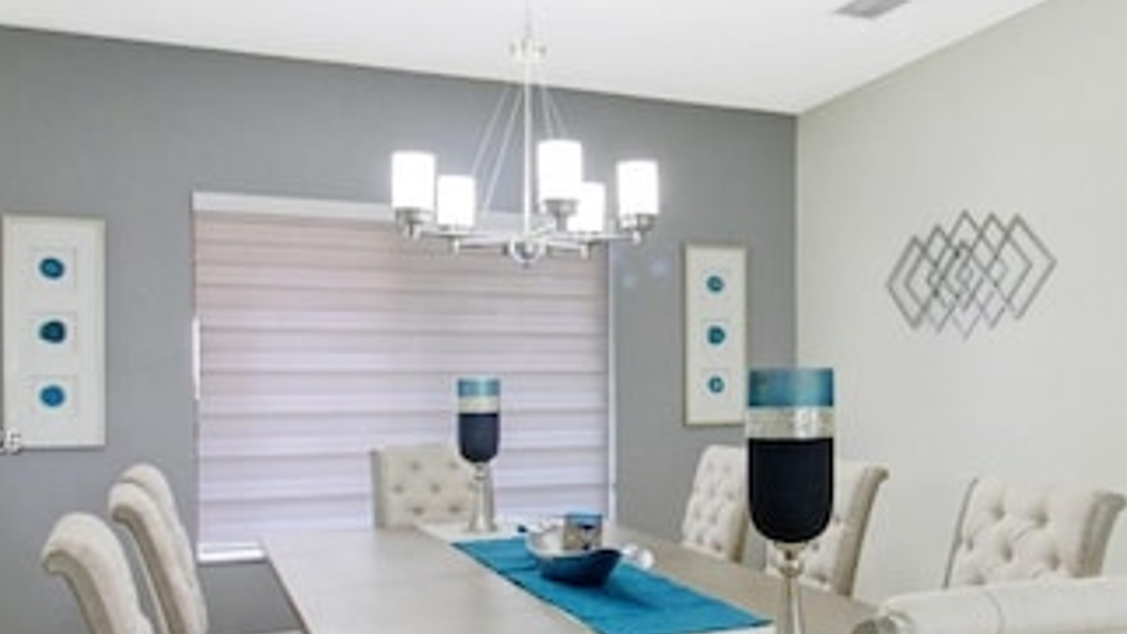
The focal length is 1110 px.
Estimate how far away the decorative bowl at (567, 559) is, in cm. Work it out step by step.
Edges: (525, 547), (622, 557)
Real span ≈ 24.1 cm
Apparent span = √((622 − 525)² + (557 − 547)²) = 98 px
Depth = focal length × real span ÷ apparent span = 1110 × 24.1 ÷ 98 = 273.0 cm
